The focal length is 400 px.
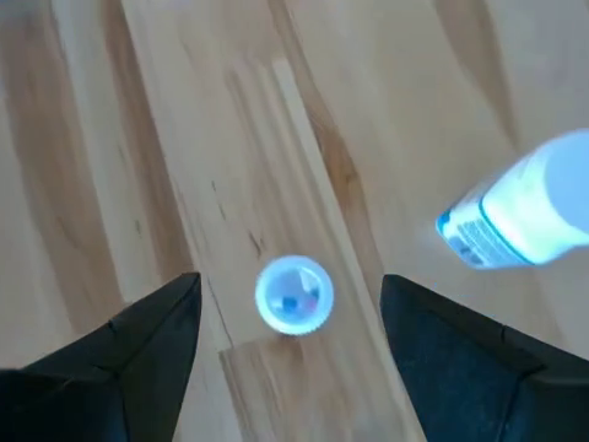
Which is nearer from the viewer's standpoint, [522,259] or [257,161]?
[522,259]

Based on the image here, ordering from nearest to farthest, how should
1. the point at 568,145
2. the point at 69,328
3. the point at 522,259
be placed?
the point at 568,145, the point at 522,259, the point at 69,328

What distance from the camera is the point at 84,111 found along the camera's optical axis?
238 mm

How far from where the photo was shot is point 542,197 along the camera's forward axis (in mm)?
144

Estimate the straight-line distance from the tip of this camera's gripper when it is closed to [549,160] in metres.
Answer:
0.10

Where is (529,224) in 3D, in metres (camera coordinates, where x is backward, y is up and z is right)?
(-0.156, -0.001, 0.088)

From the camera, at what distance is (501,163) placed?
242mm

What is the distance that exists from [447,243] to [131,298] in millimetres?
185

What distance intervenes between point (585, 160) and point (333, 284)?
0.421 feet

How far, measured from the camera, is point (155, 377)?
0.07 metres

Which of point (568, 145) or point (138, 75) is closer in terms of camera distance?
point (568, 145)

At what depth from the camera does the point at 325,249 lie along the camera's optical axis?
0.761ft

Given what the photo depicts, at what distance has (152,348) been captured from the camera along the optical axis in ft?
0.22

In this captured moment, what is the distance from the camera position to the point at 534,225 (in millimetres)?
154

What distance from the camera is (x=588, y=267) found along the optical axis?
23.5cm

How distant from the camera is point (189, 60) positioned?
0.802 ft

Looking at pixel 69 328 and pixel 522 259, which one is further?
pixel 69 328

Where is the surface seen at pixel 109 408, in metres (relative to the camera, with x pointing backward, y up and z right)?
(-0.052, -0.025, -0.025)

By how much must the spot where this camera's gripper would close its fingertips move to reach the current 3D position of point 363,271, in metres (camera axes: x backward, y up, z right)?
(-0.121, -0.009, 0.038)

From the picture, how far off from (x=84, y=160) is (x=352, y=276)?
17.6 centimetres

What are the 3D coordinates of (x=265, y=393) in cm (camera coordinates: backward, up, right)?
(-21.9, -9.6, -1.6)

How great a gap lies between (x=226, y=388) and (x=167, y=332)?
0.534ft

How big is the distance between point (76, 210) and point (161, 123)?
0.242ft

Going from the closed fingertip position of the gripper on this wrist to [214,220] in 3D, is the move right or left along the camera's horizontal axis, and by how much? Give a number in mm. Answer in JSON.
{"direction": "left", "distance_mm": 49}

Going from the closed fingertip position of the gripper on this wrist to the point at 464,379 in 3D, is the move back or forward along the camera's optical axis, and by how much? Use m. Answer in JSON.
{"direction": "back", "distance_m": 0.036}

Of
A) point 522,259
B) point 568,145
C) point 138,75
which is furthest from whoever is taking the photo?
point 138,75

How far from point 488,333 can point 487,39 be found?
0.23m
